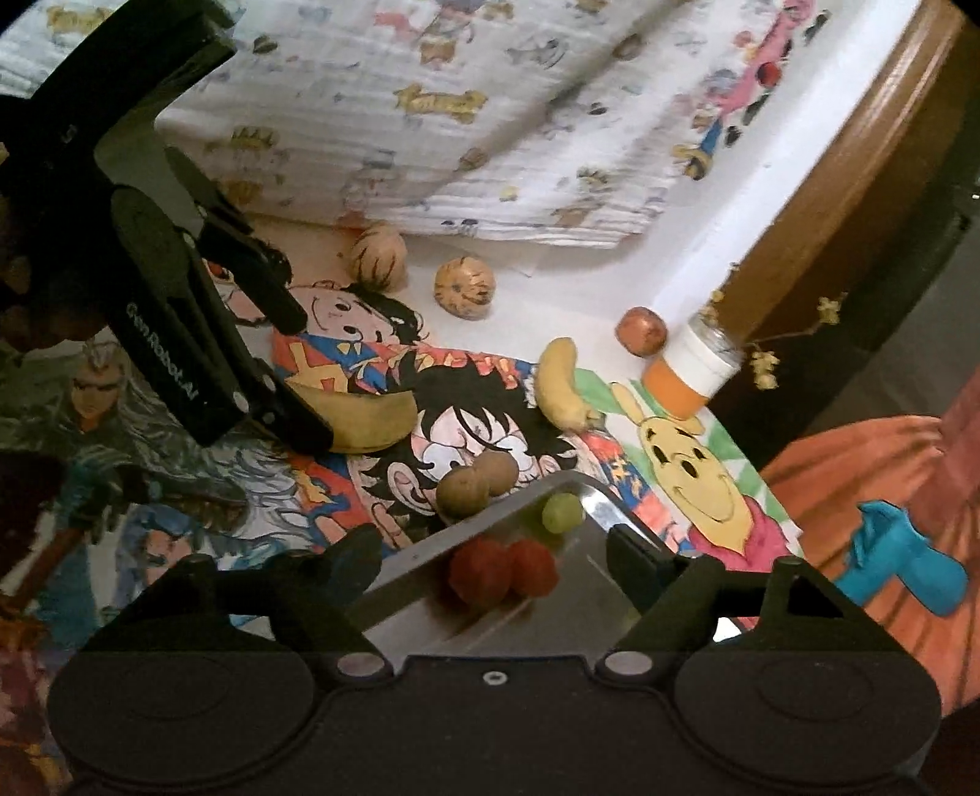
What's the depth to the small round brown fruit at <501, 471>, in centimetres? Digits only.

26.1

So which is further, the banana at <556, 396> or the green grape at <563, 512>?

banana

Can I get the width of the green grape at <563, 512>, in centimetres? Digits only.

2.6

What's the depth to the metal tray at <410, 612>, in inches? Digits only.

7.5

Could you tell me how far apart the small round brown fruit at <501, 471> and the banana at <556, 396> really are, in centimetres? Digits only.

10.5

